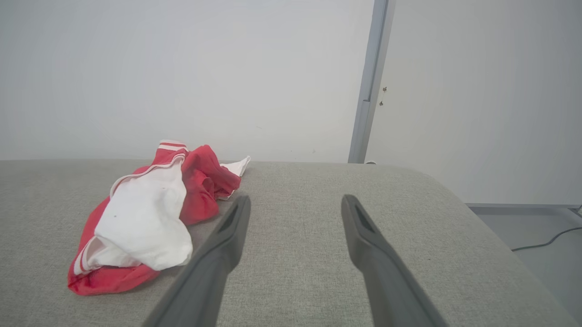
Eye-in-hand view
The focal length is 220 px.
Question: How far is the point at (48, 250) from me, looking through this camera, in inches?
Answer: 9.4 in

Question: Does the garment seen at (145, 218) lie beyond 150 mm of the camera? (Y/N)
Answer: Y

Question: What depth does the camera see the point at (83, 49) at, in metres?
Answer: 0.501 m

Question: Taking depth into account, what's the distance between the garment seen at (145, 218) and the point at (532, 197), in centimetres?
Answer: 117.7 cm

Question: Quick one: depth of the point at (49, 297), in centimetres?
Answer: 19.5 cm

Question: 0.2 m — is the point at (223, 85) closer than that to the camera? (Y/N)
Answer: N

